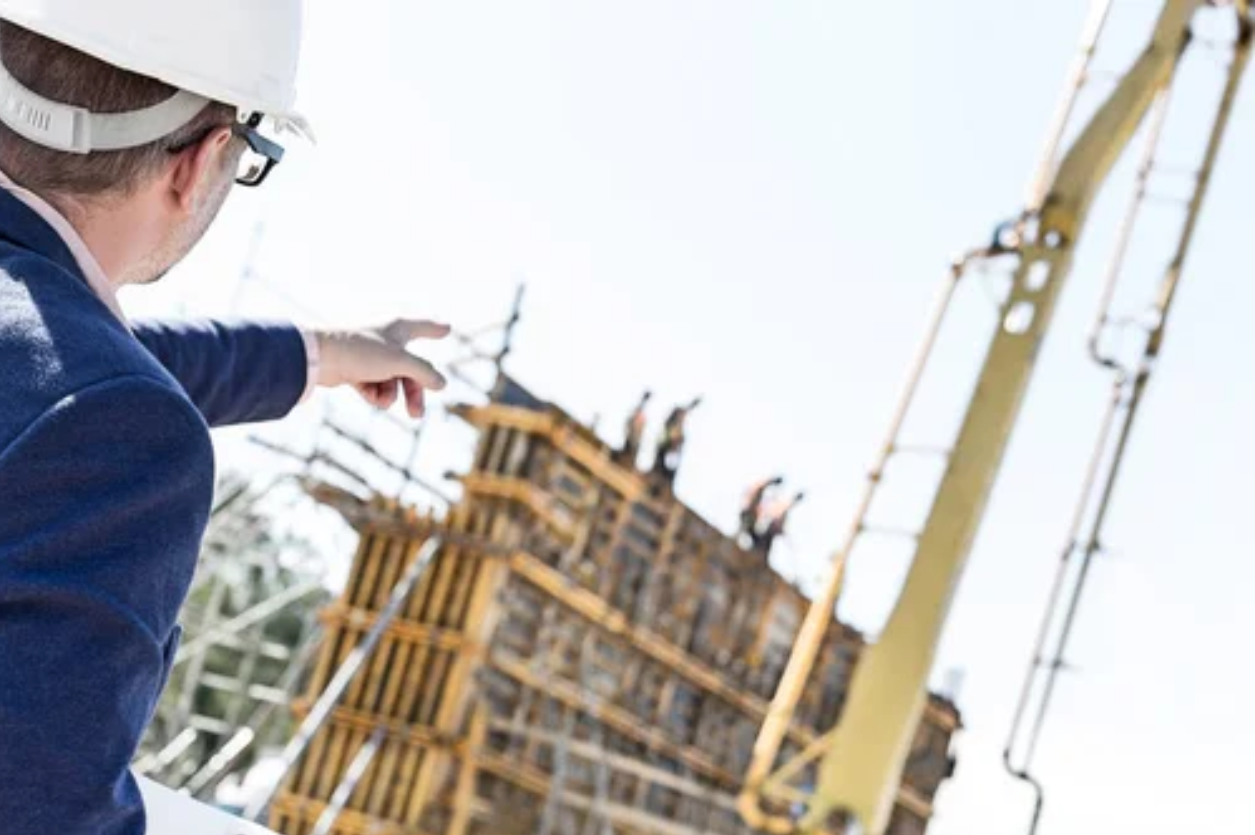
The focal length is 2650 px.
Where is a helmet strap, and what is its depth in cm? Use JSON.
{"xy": [86, 121], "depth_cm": 245.0}
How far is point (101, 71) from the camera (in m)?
2.454
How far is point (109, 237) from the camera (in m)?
2.541
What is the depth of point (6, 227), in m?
2.463
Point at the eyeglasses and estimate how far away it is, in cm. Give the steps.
Position in the image: (252, 149)
Endpoints: (172, 147), (280, 162)
Size in pixels = √((280 - 172)² + (162 - 147)²) = 109 px
Actual size ≈ 10.8 cm
Depth = focal length · actual size / size in pixels = 2650 · 10.8 / 109 = 262.6 cm
